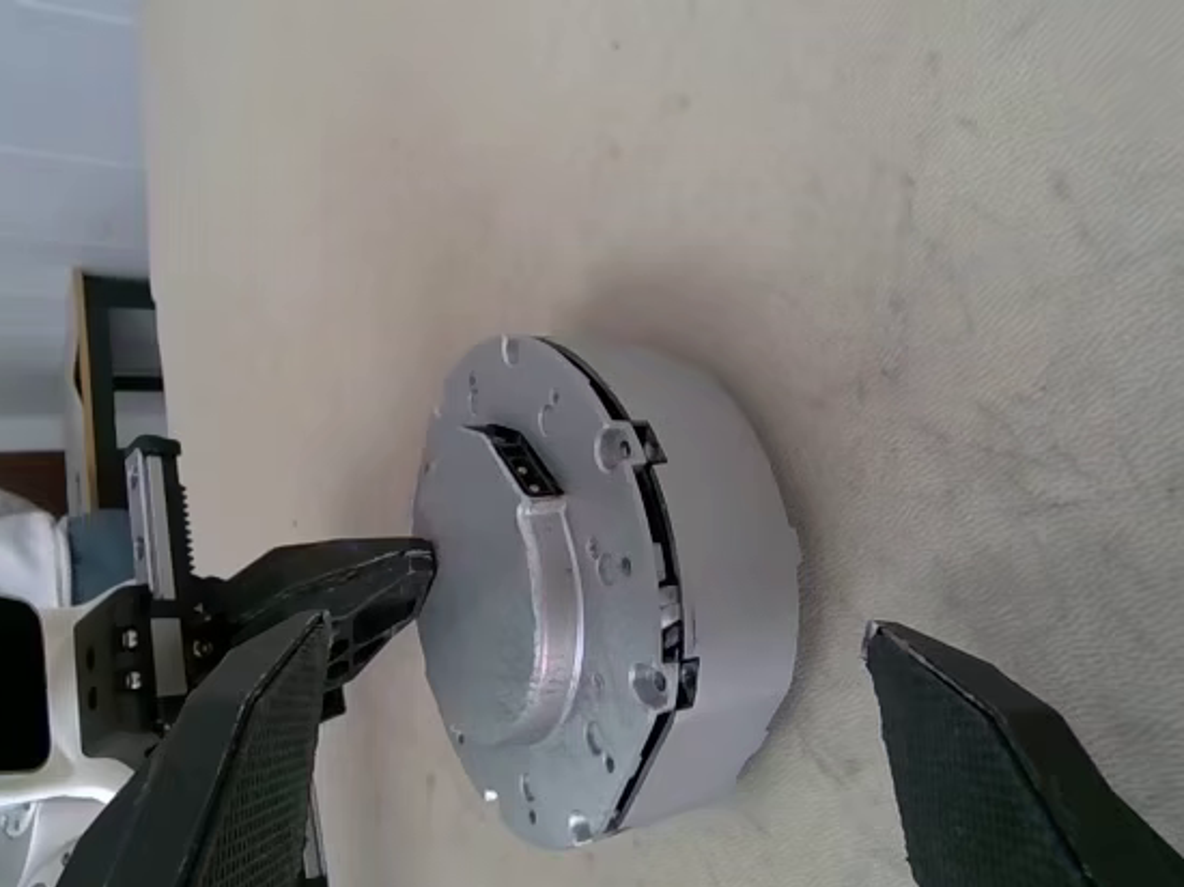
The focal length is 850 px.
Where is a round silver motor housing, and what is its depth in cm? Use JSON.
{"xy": [608, 623], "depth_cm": 12.9}
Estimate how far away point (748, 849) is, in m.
0.148
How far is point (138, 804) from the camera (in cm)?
6.7
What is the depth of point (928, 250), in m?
0.114
